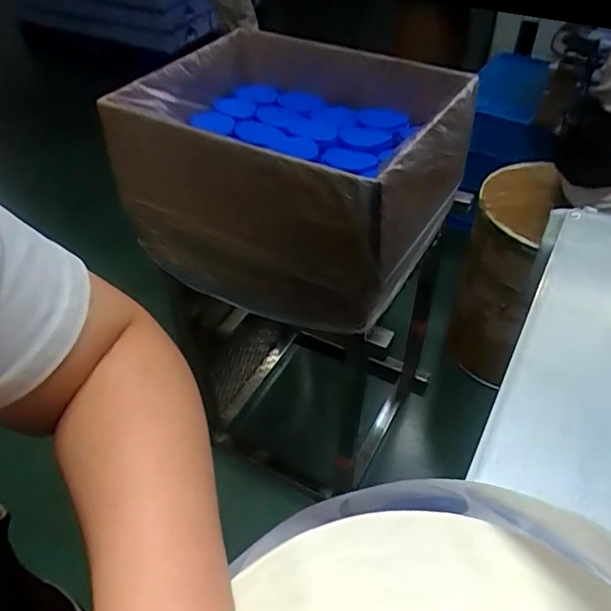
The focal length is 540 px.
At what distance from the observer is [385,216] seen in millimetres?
685

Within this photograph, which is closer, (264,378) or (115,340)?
(115,340)

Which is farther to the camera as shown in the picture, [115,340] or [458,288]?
[458,288]

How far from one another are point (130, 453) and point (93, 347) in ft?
0.23

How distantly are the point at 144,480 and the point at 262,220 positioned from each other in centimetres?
53.9

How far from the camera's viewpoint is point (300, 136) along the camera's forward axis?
35.09 inches

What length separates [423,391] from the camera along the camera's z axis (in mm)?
1556

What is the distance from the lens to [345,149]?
2.846ft

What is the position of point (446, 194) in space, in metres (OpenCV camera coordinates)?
(0.226, -0.178, 0.857)

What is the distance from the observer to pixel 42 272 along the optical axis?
261mm

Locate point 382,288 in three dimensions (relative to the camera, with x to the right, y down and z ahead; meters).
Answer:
(0.106, -0.024, 0.735)

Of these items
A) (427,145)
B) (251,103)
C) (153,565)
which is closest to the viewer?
(153,565)

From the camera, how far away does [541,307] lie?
489mm

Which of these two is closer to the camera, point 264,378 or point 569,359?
point 569,359

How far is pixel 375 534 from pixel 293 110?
851 millimetres

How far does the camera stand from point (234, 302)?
913 millimetres

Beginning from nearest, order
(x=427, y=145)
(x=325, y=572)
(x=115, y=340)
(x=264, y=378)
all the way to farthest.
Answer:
(x=325, y=572) < (x=115, y=340) < (x=427, y=145) < (x=264, y=378)

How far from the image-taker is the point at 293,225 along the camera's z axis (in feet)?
2.37

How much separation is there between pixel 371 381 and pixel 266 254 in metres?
0.94

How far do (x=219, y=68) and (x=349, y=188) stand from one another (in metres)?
0.49

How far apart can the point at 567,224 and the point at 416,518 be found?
1.275ft

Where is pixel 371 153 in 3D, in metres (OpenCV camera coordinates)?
(0.105, -0.242, 0.851)

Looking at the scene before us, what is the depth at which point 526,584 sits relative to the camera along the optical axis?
0.852 ft
